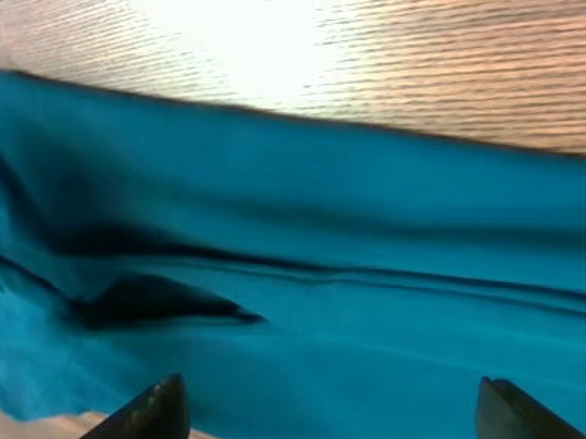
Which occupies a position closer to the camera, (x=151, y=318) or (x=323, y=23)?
(x=323, y=23)

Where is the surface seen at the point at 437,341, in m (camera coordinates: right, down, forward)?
(0.064, 0.054, 0.207)

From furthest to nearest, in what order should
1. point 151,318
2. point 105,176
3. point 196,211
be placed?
point 151,318 > point 105,176 > point 196,211

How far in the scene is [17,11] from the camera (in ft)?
0.943

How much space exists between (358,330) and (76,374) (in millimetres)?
278

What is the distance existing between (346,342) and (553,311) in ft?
0.315

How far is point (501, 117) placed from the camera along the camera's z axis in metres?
0.174

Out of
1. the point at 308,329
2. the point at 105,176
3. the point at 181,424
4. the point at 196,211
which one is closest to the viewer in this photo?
the point at 181,424

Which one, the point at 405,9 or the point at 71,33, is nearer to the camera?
the point at 405,9

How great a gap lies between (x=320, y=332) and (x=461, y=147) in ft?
0.364

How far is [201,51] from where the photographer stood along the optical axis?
9.19 inches

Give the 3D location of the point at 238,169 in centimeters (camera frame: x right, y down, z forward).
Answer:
(-2.6, -2.4, 24.1)

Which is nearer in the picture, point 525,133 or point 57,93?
point 525,133

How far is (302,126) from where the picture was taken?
0.710ft

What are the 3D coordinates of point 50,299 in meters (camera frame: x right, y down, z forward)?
(-0.175, 0.058, 0.372)

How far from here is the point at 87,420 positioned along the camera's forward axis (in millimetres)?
464

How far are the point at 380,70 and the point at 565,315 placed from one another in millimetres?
120

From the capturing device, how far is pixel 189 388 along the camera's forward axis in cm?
33.7

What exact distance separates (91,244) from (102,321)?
0.061 m

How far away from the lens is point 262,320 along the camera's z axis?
26.8 cm

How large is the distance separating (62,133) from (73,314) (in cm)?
13.8

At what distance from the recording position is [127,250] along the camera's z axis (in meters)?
0.306

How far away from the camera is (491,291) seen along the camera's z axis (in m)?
0.187
